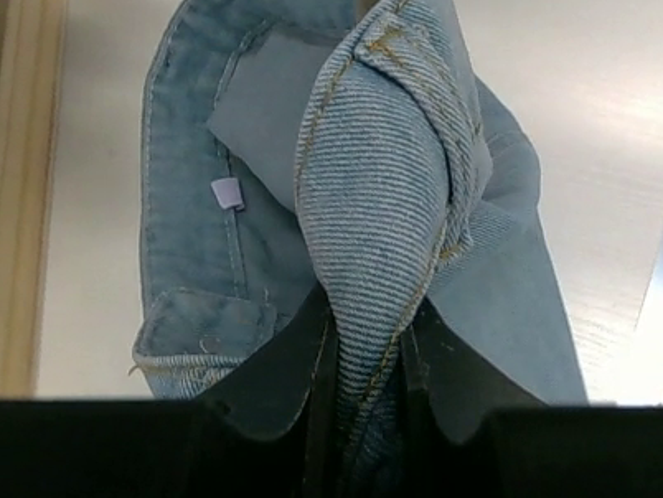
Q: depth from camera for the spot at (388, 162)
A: 11.5 cm
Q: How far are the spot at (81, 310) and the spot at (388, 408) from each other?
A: 33.1 cm
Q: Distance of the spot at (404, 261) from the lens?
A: 11.1 cm
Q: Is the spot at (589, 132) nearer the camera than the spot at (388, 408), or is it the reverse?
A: the spot at (388, 408)
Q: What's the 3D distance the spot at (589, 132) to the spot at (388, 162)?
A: 25.9 cm
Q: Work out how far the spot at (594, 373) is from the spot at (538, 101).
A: 14.9 cm
